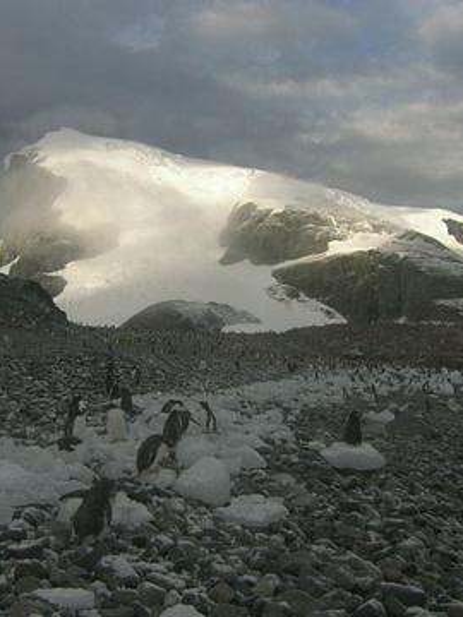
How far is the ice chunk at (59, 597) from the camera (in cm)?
325.4
